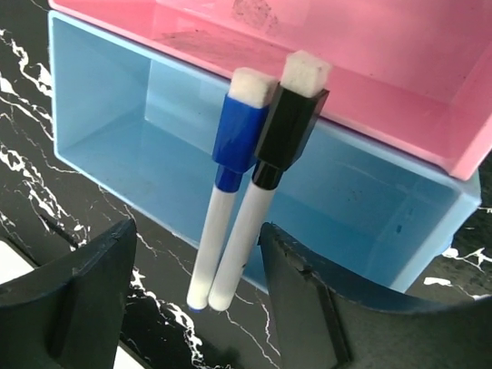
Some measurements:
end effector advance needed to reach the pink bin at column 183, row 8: 4.6 inches.
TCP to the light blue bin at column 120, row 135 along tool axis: 3.1 inches.
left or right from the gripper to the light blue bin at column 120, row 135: Left.
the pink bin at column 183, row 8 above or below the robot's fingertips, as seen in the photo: Above.
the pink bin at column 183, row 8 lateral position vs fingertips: 0.4 inches to the left.
